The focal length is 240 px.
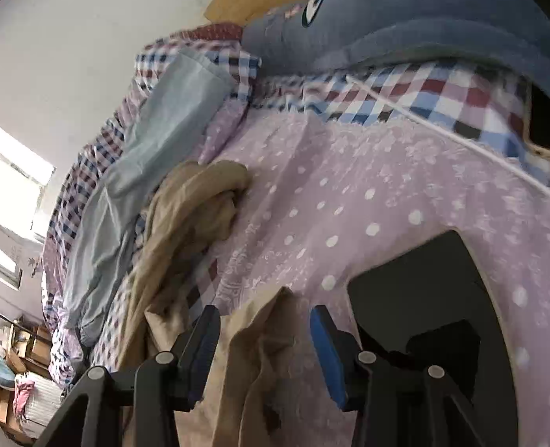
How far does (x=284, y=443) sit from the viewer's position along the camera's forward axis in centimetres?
10.5

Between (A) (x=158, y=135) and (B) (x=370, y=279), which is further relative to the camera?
(A) (x=158, y=135)

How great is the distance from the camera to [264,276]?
0.21 metres

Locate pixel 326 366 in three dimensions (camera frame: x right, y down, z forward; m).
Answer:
(0.021, 0.056, 0.082)

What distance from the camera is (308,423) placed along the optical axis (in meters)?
0.11

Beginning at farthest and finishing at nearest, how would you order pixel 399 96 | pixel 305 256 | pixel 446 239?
pixel 399 96, pixel 305 256, pixel 446 239

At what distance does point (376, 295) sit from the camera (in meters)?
0.12

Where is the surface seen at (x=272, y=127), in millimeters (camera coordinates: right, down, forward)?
(-3, -170, 403)

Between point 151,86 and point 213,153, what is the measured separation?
310 mm

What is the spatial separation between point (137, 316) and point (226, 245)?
136 mm

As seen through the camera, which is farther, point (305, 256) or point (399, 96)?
point (399, 96)

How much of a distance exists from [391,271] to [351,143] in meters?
0.17

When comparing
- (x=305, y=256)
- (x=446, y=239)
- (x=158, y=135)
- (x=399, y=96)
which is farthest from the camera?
(x=158, y=135)

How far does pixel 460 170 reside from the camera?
124 mm

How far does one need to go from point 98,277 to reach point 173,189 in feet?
1.63

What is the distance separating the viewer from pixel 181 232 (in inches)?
10.82

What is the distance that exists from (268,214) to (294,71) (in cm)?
43.9

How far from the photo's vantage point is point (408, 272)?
114 mm

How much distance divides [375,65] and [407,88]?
3.67 inches

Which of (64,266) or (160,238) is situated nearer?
(160,238)

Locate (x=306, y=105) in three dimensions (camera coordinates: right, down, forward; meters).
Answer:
(0.050, -0.187, 0.348)

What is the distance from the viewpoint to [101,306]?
20.16 inches

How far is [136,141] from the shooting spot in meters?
0.58
